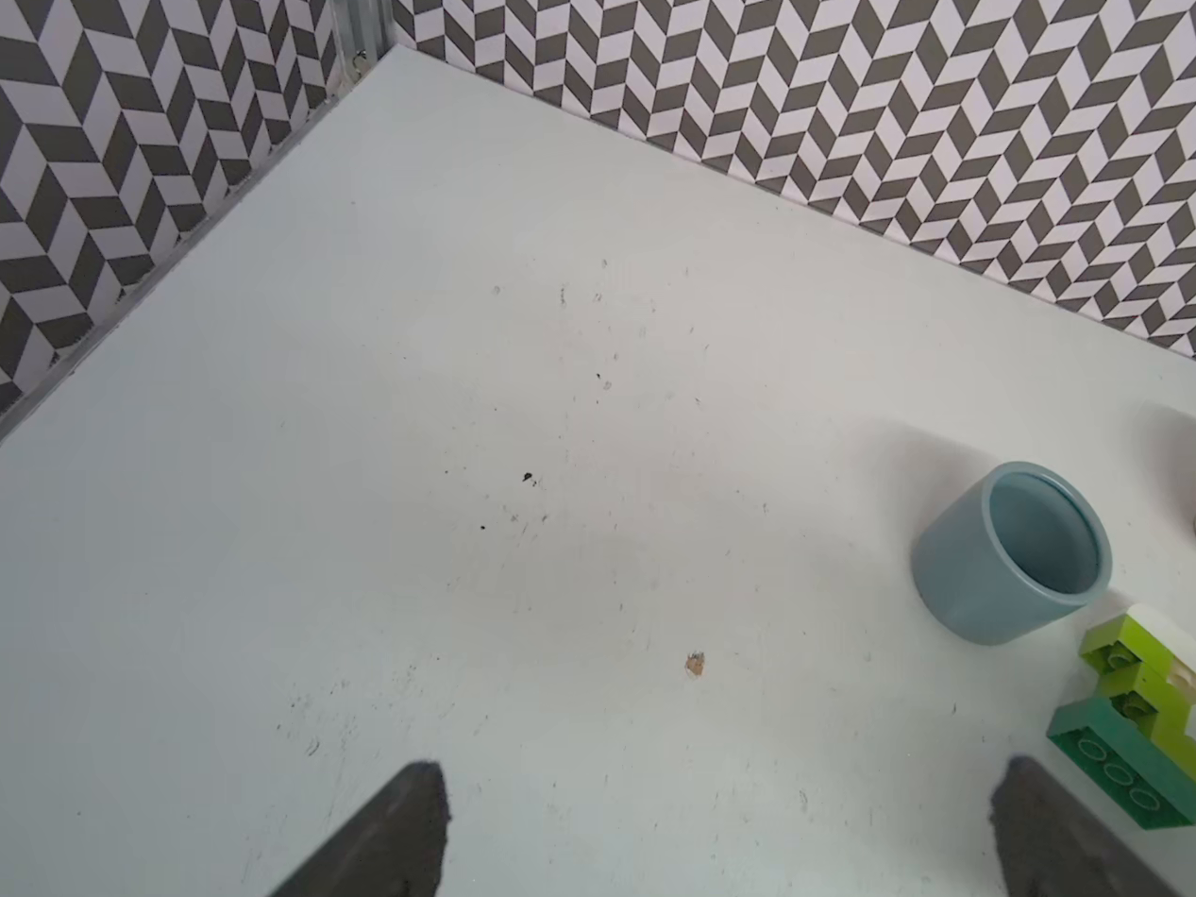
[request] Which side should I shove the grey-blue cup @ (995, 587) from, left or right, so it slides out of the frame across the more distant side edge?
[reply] Right.
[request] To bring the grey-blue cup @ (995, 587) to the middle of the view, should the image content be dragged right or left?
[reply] Left.
